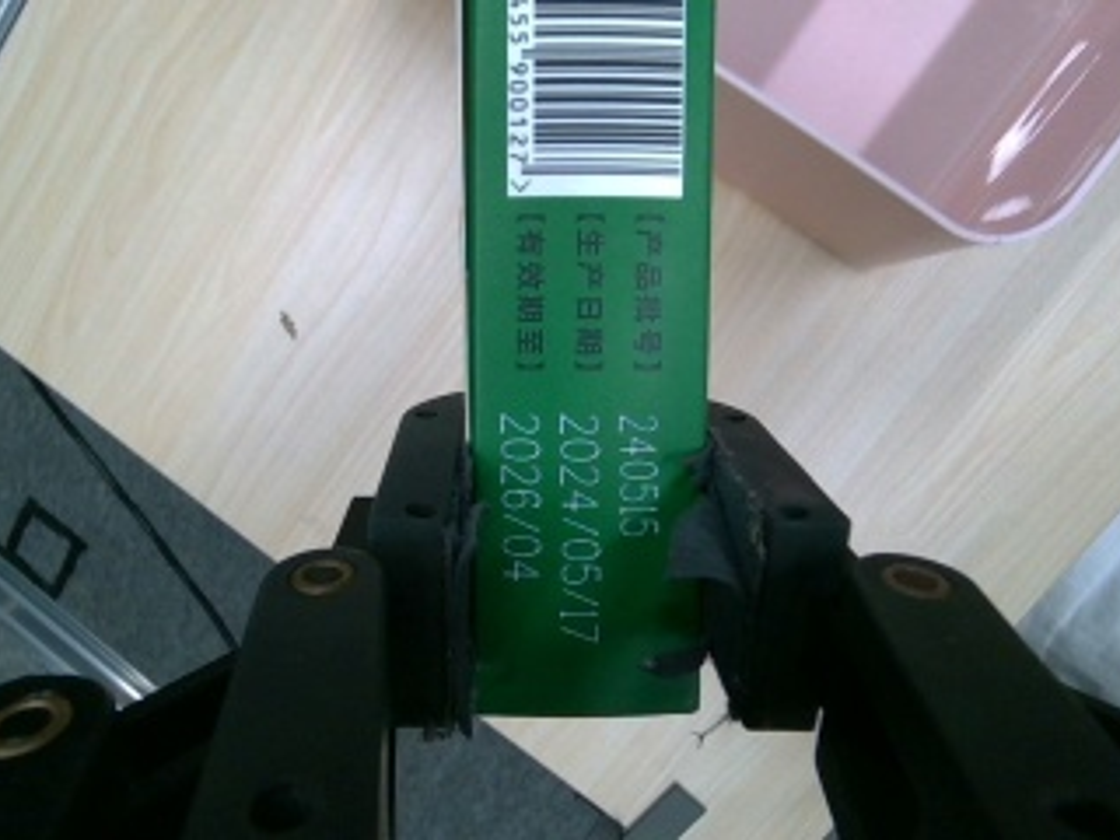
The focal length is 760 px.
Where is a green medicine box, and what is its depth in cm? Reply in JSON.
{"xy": [586, 71], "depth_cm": 8.7}
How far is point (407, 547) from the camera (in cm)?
7.6
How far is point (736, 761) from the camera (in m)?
0.391
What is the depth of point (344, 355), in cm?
40.0
